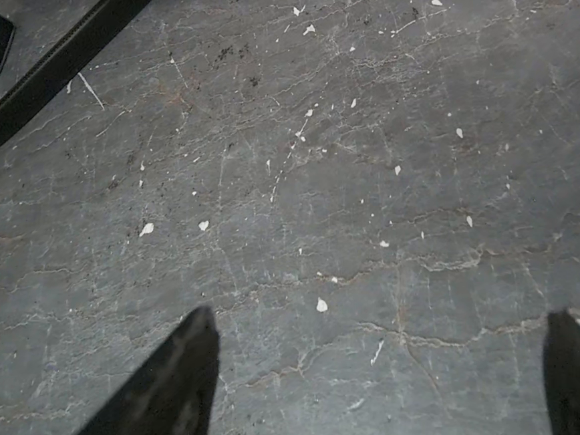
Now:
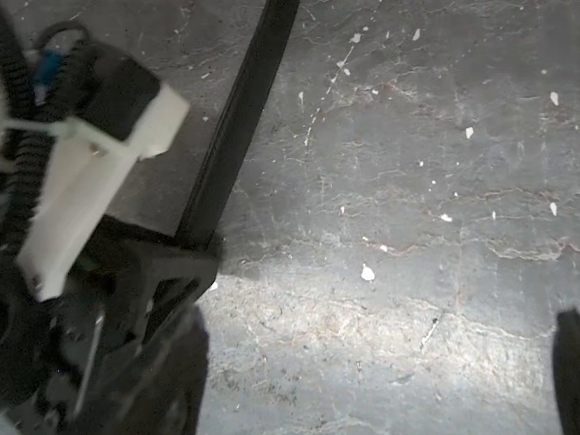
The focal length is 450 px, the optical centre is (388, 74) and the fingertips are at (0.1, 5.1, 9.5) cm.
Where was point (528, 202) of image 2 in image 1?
[449, 219]
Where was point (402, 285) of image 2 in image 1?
[351, 311]
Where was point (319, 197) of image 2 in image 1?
[281, 243]
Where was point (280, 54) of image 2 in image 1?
[253, 134]
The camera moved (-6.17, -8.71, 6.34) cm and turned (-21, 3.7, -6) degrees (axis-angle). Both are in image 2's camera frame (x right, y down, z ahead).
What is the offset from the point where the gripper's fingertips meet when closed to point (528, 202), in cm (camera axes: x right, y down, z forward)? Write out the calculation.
Match in image 1: (449, 219)
Lens distortion: small
Corrected for the turn = (449, 219) rotated by (21, -3.7, 6) degrees = (411, 53)
Shift in y = 53 - 202 = -149 px
Pixels from centre = 53 - 74 = -21 px
Depth = (focal length × move down - pixels from centre × move ahead) / shift = (450 × (-8.71) - (-21) × 6.34) / (-149) = (-3919.5 - (-133.14)) / (-149) = -3786.36 / (-149) = 25.4 cm
Right of the camera ≈ 8.0 cm
Down from the camera ≈ 6.8 cm
Offset = (right, down, depth) - fingertips = (8.0, 6.8, 25.4) - (0.1, 5.1, 9.5) = (7.9, 1.7, 15.9) cm
If I closed now, would that point be between the fingertips? no
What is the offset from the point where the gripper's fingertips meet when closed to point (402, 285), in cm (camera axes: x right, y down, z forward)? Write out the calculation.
Match in image 1: (351, 311)
Lens distortion: small
Corrected for the turn = (351, 311) rotated by (21, -3.7, 6) degrees = (313, 123)
Shift in y = 123 - 285 = -162 px
Pixels from centre = 123 - 74 = 49 px
Depth = (focal length × move down - pixels from centre × move ahead) / shift = (450 × (-8.71) - 49 × 6.34) / (-162) = (-3919.5 - 310.66) / (-162) = -4230.16 / (-162) = 26.1 cm
Right of the camera ≈ 0.8 cm
Down from the camera ≈ 11.4 cm
Offset = (right, down, depth) - fingertips = (0.8, 11.4, 26.1) - (0.1, 5.1, 9.5) = (0.7, 6.3, 16.6) cm
If I closed now, would that point be between the fingertips? no
